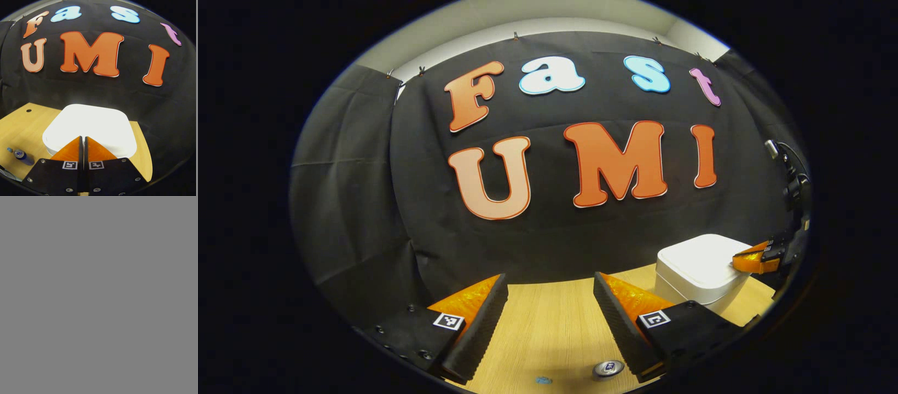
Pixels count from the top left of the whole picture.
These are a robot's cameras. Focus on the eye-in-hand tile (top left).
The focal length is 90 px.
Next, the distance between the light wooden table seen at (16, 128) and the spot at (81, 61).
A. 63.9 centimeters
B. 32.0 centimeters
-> A
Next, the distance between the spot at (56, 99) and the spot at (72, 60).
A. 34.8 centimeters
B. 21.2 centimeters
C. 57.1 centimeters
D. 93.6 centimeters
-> A
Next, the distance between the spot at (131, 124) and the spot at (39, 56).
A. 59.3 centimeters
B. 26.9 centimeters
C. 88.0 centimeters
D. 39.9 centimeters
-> C
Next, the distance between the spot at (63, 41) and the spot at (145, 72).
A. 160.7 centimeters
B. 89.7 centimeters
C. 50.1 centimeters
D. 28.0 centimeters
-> C
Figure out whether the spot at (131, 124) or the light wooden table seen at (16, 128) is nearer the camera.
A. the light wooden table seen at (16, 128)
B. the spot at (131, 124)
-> A
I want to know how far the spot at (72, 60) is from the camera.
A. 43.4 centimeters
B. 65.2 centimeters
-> A
